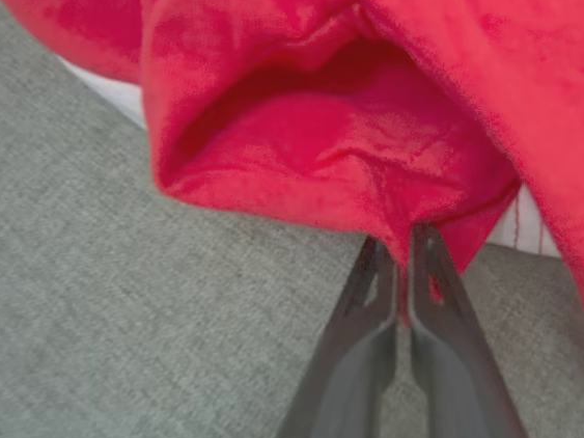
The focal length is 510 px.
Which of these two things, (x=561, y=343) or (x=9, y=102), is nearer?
(x=561, y=343)

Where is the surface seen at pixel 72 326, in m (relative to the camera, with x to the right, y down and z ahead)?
(-0.044, 0.022, 0.119)

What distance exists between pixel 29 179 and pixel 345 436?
0.102 meters

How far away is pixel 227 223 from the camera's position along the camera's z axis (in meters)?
0.118

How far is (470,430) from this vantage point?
0.058 m

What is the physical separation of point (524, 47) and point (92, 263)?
100 mm

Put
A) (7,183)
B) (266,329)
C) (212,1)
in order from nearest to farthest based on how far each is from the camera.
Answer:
(212,1) → (266,329) → (7,183)

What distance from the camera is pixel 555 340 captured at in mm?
95

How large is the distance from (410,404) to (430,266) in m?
0.031

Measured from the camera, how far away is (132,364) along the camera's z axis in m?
0.113

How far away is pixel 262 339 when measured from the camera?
0.355ft

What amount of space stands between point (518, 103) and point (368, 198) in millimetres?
32

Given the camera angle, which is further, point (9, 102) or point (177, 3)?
point (9, 102)

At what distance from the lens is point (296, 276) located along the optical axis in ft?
0.363

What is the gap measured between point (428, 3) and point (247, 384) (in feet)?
0.258

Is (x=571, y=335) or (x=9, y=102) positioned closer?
(x=571, y=335)

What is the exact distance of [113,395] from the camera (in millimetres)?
112

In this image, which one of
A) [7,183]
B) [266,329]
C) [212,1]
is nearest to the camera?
[212,1]

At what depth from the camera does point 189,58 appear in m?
0.085

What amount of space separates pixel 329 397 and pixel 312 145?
4.8 cm

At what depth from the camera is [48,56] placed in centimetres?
14.3

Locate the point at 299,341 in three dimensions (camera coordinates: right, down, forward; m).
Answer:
(0.002, 0.025, 0.107)

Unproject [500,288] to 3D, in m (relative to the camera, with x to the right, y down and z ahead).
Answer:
(0.043, 0.015, 0.101)
